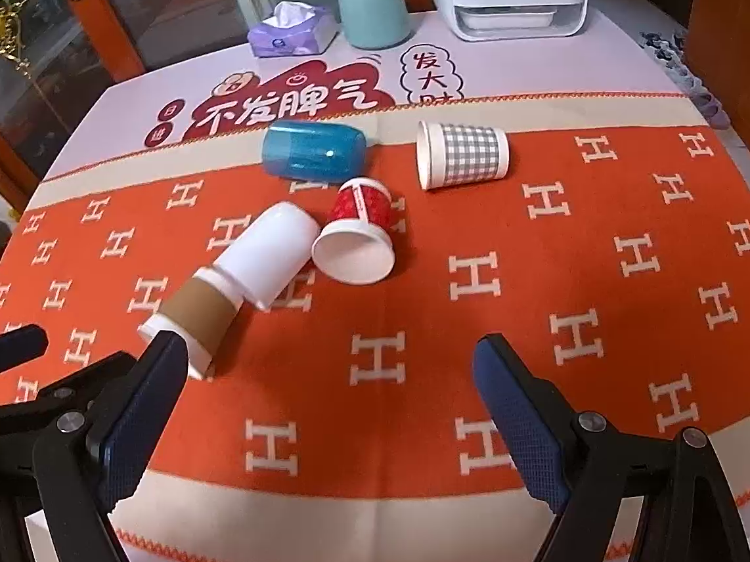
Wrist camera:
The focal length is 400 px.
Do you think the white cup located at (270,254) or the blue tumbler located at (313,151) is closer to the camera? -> white cup
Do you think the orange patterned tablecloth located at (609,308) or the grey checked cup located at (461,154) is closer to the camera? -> orange patterned tablecloth
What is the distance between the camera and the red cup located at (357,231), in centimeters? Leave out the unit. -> 33.3
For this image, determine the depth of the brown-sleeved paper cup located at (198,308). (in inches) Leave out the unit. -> 13.5
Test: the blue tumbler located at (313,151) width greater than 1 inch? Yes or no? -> Yes.
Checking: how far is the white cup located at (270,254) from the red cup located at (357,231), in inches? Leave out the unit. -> 3.4
